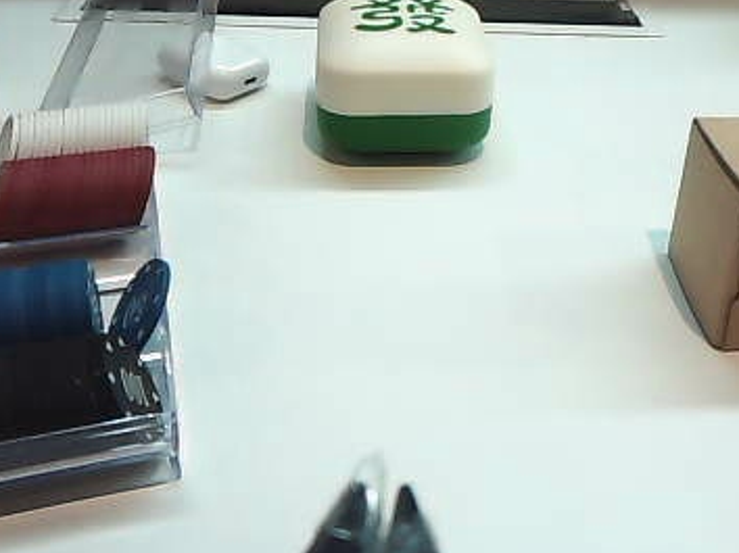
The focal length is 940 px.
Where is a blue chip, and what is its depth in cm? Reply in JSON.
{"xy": [138, 314], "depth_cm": 30.5}
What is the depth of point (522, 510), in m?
0.286
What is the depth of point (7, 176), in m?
0.365
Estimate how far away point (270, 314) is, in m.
0.359
